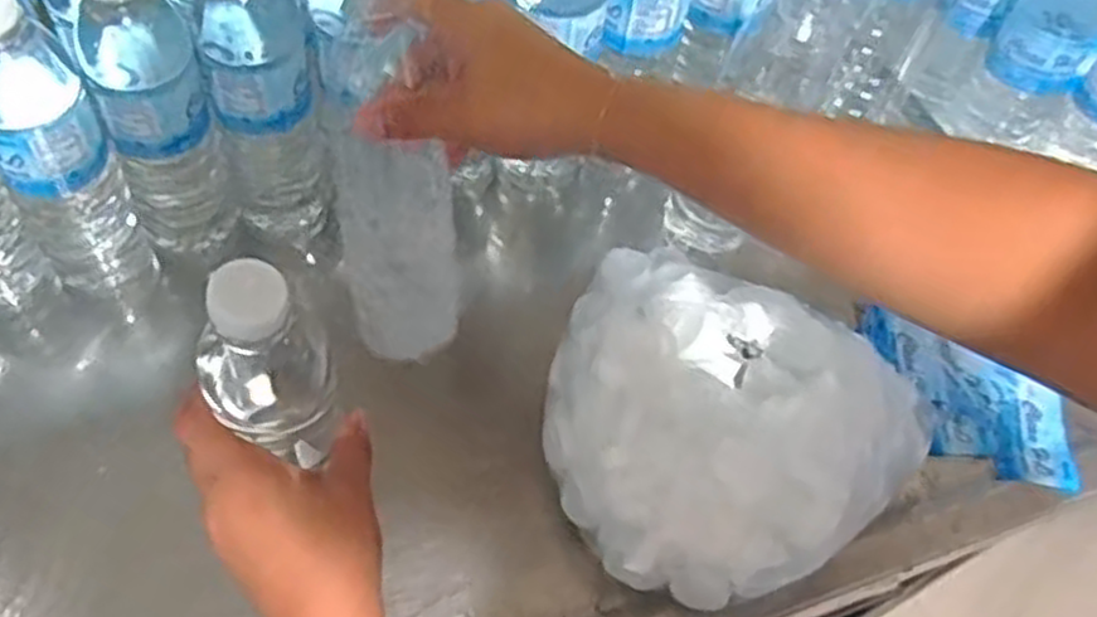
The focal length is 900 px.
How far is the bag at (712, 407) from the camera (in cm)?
52.2
